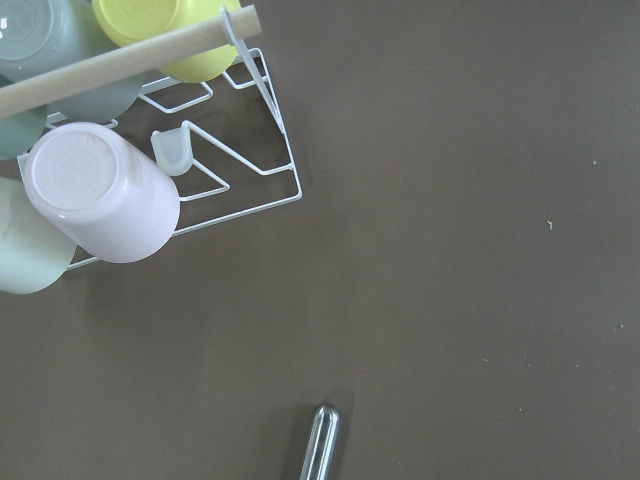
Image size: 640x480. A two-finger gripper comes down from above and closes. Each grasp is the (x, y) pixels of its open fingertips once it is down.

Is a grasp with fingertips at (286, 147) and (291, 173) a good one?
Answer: No

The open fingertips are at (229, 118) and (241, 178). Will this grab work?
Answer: Yes

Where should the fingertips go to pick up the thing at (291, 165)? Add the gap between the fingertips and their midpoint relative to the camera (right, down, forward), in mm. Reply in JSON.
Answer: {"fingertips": [[234, 127], [245, 171]], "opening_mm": 32, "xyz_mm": [-56, -66, 326]}

